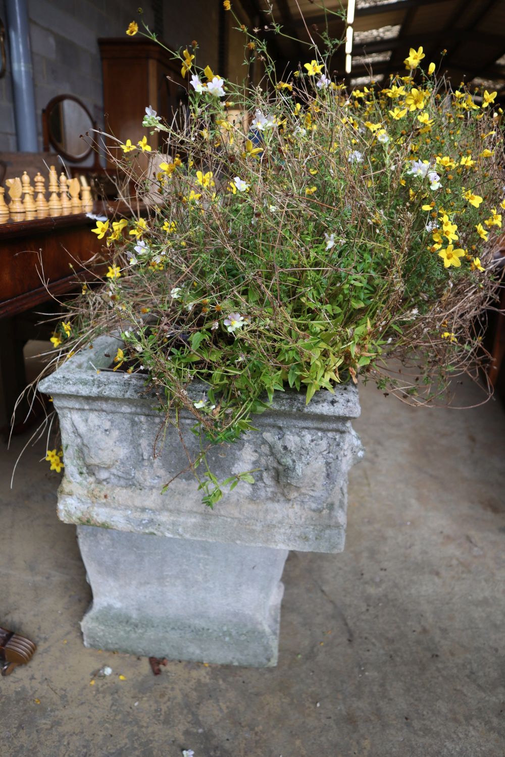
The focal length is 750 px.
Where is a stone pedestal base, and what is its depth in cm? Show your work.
Location: (182, 597)
Opposite edges: (89, 581), (279, 614)
Span in the image = √((279 - 89)² + (614 - 581)²) = 193 px
Real span ≈ 35.1 cm
Distance from the camera = focal length × real span / span in the image = 750 × 35.1 / 193 = 136.4 cm
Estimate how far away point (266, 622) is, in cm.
137.0
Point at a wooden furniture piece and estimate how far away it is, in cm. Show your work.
Location: (138, 89)
Opposite edges: (139, 39), (145, 164)
Span in the image = √((145 - 139)² + (164 - 39)²) = 125 px
Real span ≈ 62.6 cm
Distance from the camera = focal length × real span / span in the image = 750 × 62.6 / 125 = 375.6 cm
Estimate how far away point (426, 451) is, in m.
2.17
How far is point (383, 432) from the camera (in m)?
2.29
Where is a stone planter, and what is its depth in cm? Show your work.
Location: (175, 534)
Opposite edges: (63, 456), (341, 549)
Span in the image = √((341 - 63)² + (549 - 456)²) = 293 px
Real span ≈ 48.3 cm
Distance from the camera = focal length × real span / span in the image = 750 × 48.3 / 293 = 123.6 cm
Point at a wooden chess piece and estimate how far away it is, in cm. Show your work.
Location: (54, 193)
Opposite edges: (51, 166), (55, 215)
Span in the image = √((55 - 51)² + (215 - 166)²) = 49 px
Real span ≈ 10.4 cm
Distance from the camera = focal length × real span / span in the image = 750 × 10.4 / 49 = 159.2 cm
